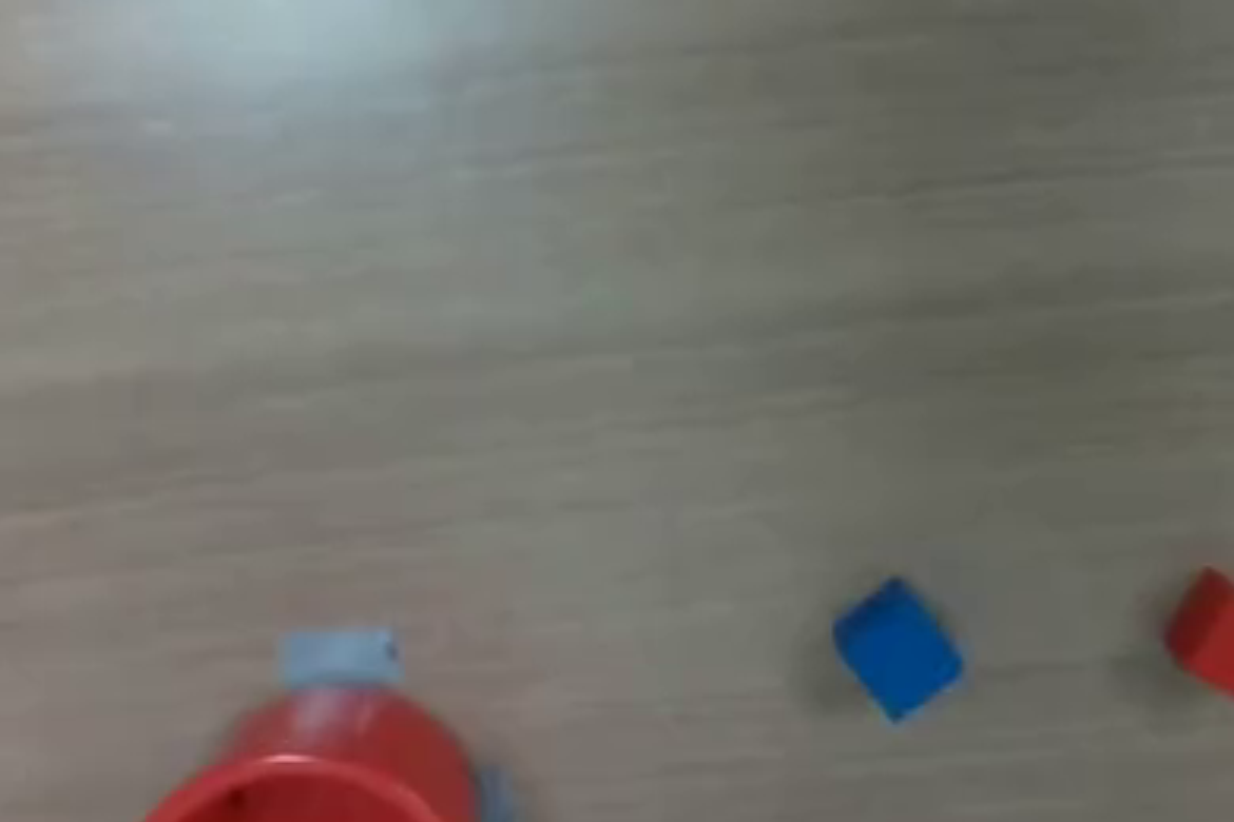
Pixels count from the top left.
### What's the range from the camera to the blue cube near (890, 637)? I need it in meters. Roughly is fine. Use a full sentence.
The blue cube near (890, 637) has a depth from the camera of 0.53 m.

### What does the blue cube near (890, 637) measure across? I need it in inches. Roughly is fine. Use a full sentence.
The width of the blue cube near (890, 637) is 1 in.

